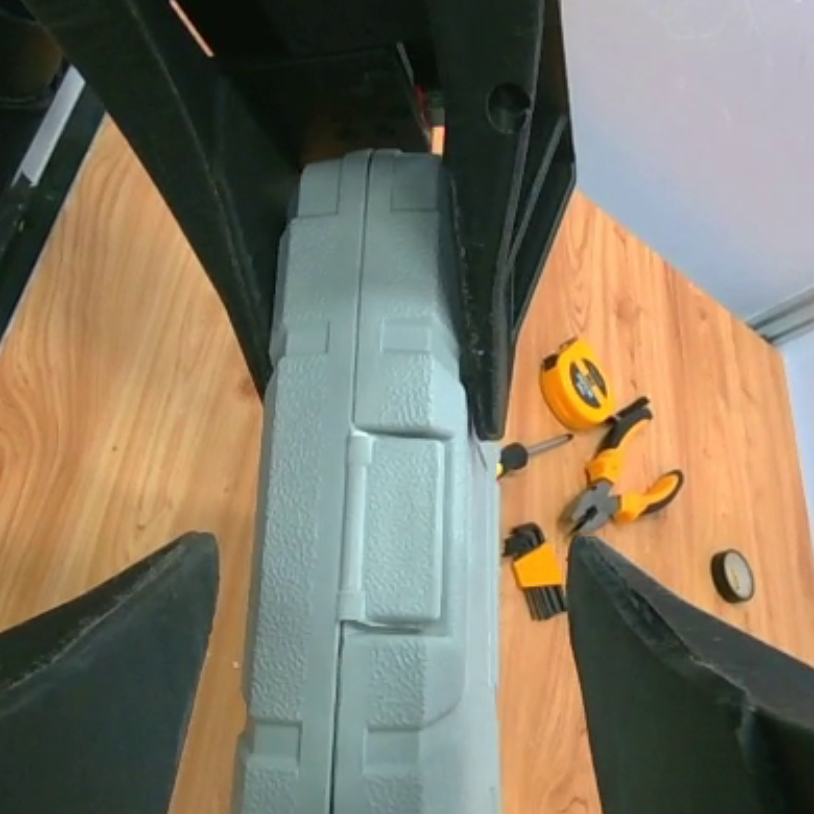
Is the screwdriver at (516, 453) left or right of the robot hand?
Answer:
Right
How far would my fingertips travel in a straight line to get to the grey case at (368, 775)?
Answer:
44 mm
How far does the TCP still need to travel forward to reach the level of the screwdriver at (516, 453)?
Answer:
252 mm
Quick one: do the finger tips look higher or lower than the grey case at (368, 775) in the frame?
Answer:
Higher
